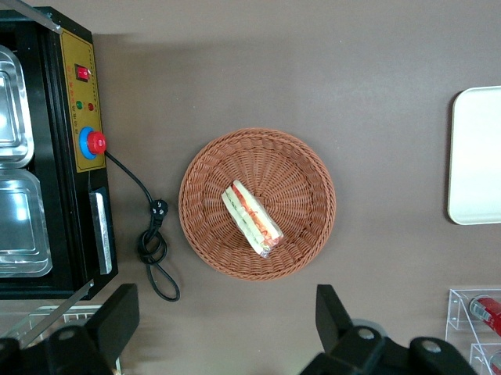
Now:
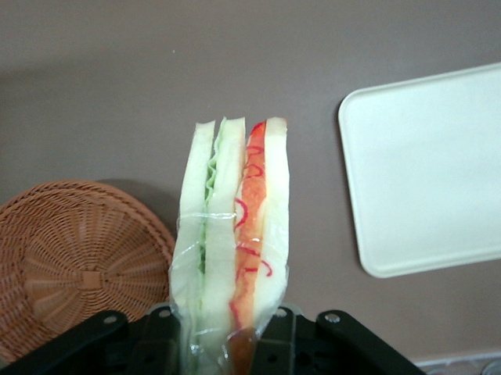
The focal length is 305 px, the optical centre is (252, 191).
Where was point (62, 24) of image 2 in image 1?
[261, 11]
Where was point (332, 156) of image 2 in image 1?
[441, 134]
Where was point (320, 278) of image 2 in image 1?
[415, 221]
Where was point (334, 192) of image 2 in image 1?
[438, 160]
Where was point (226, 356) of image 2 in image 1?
moved
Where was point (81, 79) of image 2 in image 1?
[268, 54]
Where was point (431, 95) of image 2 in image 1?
out of view
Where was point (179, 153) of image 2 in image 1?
[331, 118]
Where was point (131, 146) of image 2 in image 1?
[297, 109]
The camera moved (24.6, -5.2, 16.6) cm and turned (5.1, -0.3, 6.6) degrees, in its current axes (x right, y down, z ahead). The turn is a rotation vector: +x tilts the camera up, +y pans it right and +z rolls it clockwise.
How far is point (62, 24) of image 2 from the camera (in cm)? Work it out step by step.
Match in image 1: (261, 11)
Lens distortion: small
Corrected for the turn = (261, 11) rotated by (-5.1, 0.3, -6.6) degrees = (244, 46)
Parallax in x = 244 − 62 = 182 px
Pixels from centre = 244 − 252 = -8 px
Depth = (focal length × move right − pixels from centre × move ahead) ÷ parallax = (305 × 24.6 − (-8) × 16.6) ÷ 182 = (7503 − (-132.8)) ÷ 182 = 7635.8 ÷ 182 = 42.0 cm
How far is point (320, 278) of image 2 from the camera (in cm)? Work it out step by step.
Match in image 1: (415, 221)
Lens distortion: small
Corrected for the turn = (415, 221) rotated by (-5.1, 0.3, -6.6) degrees = (423, 229)
Parallax in x = 423 − 320 = 103 px
Pixels from centre = 423 − 252 = 171 px
Depth = (focal length × move right − pixels from centre × move ahead) ÷ parallax = (305 × 24.6 − 171 × 16.6) ÷ 103 = (7503 − 2838.6) ÷ 103 = 4664.4 ÷ 103 = 45.3 cm
